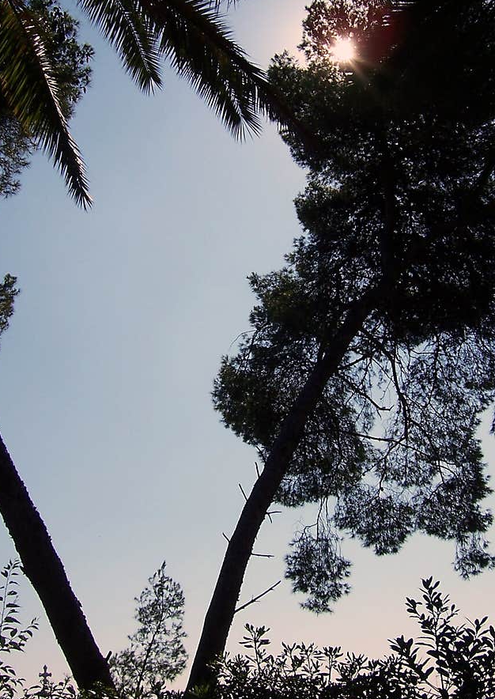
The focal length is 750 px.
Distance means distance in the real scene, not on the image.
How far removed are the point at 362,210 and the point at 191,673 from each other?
20.6ft

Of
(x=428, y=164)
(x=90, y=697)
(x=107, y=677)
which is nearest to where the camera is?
(x=90, y=697)

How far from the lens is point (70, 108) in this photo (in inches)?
364

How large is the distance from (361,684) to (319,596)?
707cm

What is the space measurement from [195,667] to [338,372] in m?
4.50

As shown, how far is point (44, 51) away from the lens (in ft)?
23.0

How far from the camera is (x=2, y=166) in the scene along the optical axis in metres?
10.1

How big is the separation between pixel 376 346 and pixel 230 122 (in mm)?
4381

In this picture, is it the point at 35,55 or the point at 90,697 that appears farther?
the point at 35,55

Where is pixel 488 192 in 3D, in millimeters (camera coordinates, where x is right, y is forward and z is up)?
(3214, 9734, 2093)

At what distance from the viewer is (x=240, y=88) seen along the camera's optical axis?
280 inches

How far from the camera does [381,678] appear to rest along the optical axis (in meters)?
3.90

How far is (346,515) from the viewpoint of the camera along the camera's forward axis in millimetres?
11010

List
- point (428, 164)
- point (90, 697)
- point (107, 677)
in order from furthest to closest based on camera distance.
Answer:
point (428, 164)
point (107, 677)
point (90, 697)

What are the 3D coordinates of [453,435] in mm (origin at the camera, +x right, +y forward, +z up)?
(2959, 10677, -1227)

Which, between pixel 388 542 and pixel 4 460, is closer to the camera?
pixel 4 460

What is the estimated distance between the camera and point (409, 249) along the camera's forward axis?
9.76 m

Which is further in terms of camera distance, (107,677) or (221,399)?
(221,399)

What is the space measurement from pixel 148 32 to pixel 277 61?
416 centimetres

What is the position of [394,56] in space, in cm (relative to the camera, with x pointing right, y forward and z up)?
(120, 589, 238)

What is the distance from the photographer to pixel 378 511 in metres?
10.9

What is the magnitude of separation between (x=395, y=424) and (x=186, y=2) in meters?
6.46

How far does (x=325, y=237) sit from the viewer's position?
10797 mm
